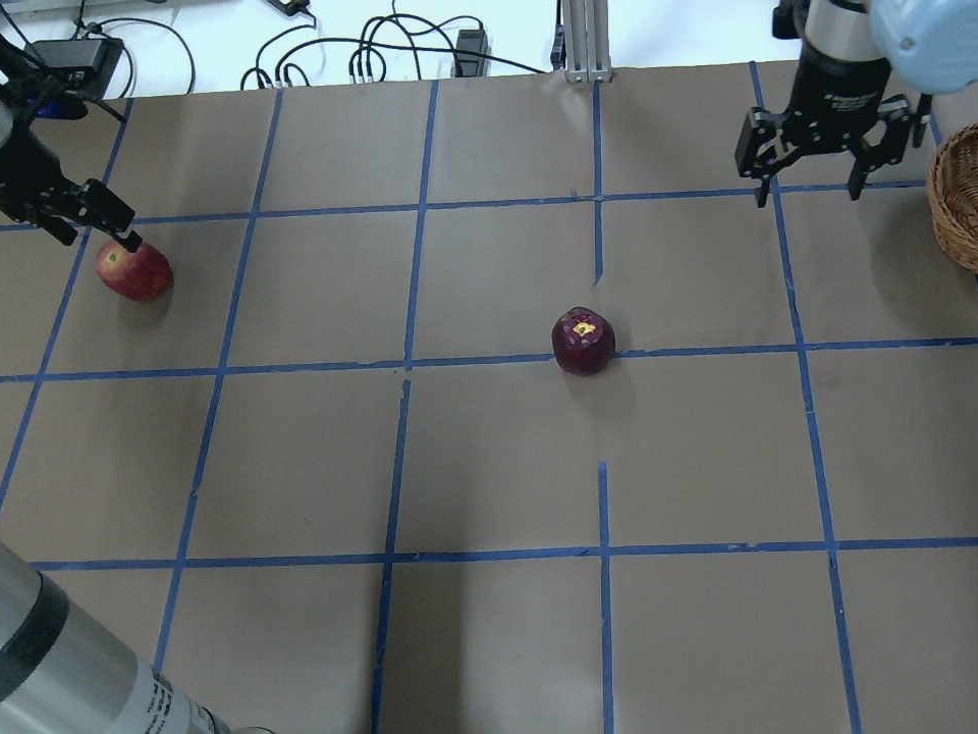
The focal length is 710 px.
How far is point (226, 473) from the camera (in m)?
0.84
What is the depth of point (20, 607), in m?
0.36
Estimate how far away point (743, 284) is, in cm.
91.3
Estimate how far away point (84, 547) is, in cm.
82.2
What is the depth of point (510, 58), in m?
1.21
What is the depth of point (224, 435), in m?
0.87
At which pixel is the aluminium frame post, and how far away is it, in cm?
(586, 22), 97.3 cm
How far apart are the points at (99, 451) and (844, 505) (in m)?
0.89
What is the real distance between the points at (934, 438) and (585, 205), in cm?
53.0
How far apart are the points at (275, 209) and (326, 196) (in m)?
0.07
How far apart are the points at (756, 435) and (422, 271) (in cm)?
47.9
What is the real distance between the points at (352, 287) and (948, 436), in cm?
76.2
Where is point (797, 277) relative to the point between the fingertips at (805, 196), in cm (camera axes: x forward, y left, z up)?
20.8, -5.4, -5.5
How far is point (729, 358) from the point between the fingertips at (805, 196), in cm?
23.5
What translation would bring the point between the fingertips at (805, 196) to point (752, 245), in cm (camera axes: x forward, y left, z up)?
23.7, -0.3, -0.8
